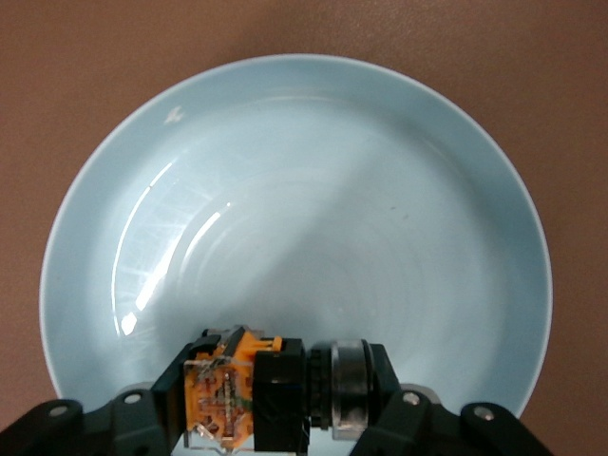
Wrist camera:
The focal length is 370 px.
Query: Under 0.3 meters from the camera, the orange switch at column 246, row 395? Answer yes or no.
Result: yes
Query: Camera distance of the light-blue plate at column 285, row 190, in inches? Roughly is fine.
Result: About 6 inches.
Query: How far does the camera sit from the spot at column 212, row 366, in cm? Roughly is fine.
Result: Its depth is about 12 centimeters.
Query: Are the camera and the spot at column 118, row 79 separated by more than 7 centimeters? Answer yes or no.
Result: yes
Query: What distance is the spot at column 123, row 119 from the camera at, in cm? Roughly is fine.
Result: Its depth is about 14 centimeters.
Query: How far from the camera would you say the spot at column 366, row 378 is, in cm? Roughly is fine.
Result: Roughly 12 centimeters.
